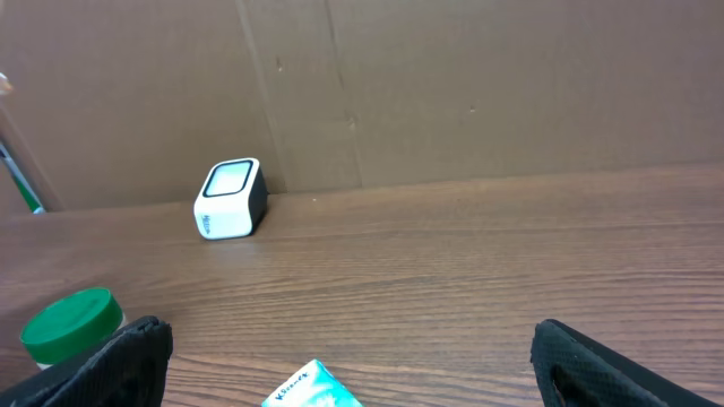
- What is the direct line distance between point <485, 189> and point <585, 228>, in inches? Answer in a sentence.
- Point <485, 189> and point <585, 228> are 6.4 in apart.
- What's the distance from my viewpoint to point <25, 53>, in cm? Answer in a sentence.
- Point <25, 53> is at a depth of 69.9 cm.
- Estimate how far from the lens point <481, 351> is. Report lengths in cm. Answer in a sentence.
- Point <481, 351> appears at a camera distance of 30.5 cm.
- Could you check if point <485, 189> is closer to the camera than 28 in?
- Yep
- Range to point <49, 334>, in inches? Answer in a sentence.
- From where the picture was taken, point <49, 334> is about 11.4 in away.
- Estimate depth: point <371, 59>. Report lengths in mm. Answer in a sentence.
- Relative to the camera, point <371, 59> sits at a depth of 562 mm.
